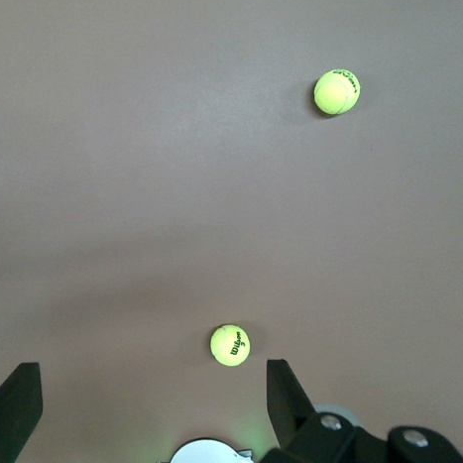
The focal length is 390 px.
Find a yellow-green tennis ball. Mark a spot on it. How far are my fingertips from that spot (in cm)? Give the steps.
Where the fingertips would meet: at (154, 366), depth ≈ 16.4 cm
Yellow-green tennis ball: at (337, 90), depth ≈ 57.3 cm
Ahead = object depth - fingertip depth = 57.3 - 16.4 = 40.9 cm
Right of the fingertips ≈ 24.8 cm
Down from the fingertips ≈ -26.4 cm
Total distance = √(ahead² + right² + down²) = √(40.9² + 24.8² + (-26.4)²) = 54.6 cm
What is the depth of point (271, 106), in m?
0.629
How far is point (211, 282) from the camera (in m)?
0.682
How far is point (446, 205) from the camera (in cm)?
64.9
